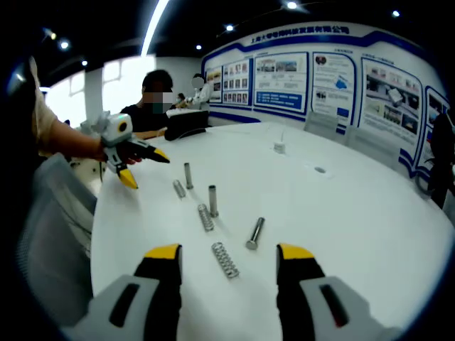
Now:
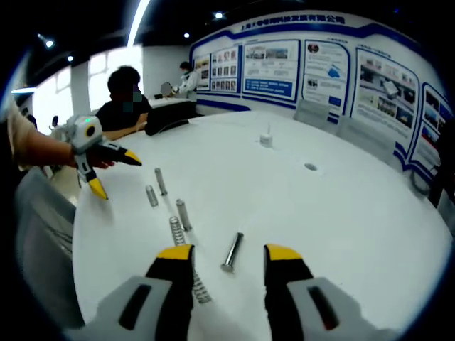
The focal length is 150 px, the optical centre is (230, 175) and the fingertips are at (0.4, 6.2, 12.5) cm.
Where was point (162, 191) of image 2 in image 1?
[188, 185]
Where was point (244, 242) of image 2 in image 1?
[265, 227]
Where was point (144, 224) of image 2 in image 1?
[171, 213]
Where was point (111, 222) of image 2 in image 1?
[137, 210]
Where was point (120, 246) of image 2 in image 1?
[147, 231]
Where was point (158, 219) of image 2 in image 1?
[185, 208]
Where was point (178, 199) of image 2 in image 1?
[211, 185]
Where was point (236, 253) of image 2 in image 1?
[259, 233]
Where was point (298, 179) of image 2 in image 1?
[310, 180]
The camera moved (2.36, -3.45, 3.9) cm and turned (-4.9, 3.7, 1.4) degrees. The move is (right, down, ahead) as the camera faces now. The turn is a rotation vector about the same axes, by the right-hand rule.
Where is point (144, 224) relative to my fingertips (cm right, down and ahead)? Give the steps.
Same point in image 1: (171, 213)
Lens distortion: too large to triangulate
Estimated depth ~ 21.1 cm
Right of the camera ~ -14.2 cm
Down from the camera ~ 8.1 cm
Offset = (right, down, depth) - fingertips = (-14.2, 8.1, 21.1) - (0.4, 6.2, 12.5) = (-14.6, 1.9, 8.6) cm
Is that point where the fingertips would close? no
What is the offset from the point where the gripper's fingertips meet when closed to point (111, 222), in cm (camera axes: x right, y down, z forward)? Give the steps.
Same point in image 1: (137, 210)
Lens distortion: too large to triangulate
Estimated depth ~ 20.0 cm
Right of the camera ~ -21.7 cm
Down from the camera ~ 8.5 cm
Offset = (right, down, depth) - fingertips = (-21.7, 8.5, 20.0) - (0.4, 6.2, 12.5) = (-22.1, 2.3, 7.5) cm
Is that point where the fingertips would close? no
